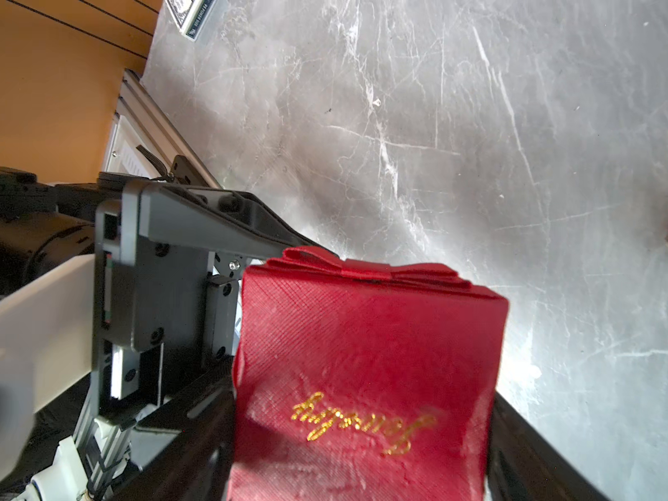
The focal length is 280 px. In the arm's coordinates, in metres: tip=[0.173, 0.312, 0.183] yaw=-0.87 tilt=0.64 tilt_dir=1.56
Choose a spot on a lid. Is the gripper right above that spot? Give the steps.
Lid: at (365, 346)
Spot straight below the gripper: (359, 404)
Gap right in the picture ≈ 0.004 m
Gap up in the picture ≈ 0.022 m
Picture right, in the arm's axes = (cos(yaw), sin(yaw)) = (cos(-0.87), sin(-0.87)) = (0.645, -0.764)
Picture up, in the arm's axes = (-sin(yaw), cos(yaw)) = (0.764, 0.645)
Move = gap right · picture right + gap up · picture up = 0.004 · (0.645, -0.764) + 0.022 · (0.764, 0.645) = (0.019, 0.011) m
Goal = tip + move = (0.173, 0.312) + (0.019, 0.011) = (0.192, 0.323) m
Length of the move = √(0.019² + 0.011²) = 0.022 m
Lined up (within 0.02 m)? 0.022 ≥ 0.02, so no
